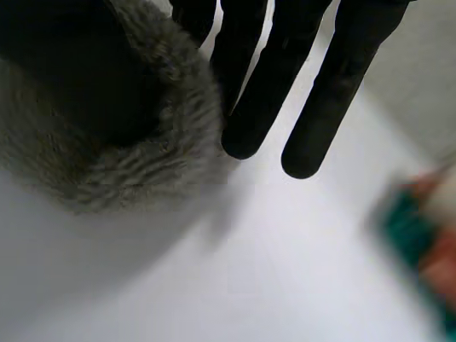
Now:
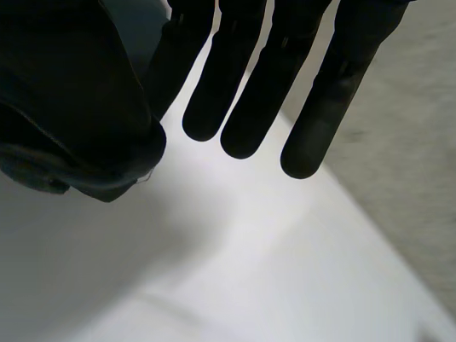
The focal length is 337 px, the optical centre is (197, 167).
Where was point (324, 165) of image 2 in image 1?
hidden
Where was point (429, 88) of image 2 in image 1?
out of view
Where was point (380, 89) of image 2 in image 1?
out of view
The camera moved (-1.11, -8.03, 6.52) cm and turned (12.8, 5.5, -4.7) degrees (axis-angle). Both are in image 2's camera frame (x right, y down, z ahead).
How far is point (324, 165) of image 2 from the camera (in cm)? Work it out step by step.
In image 1: hidden, so can't triangulate
Depth by eye ≈ 59.4 cm
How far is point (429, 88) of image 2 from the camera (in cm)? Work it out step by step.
In image 1: out of view, so can't triangulate
Depth by eye ≈ 51.2 cm
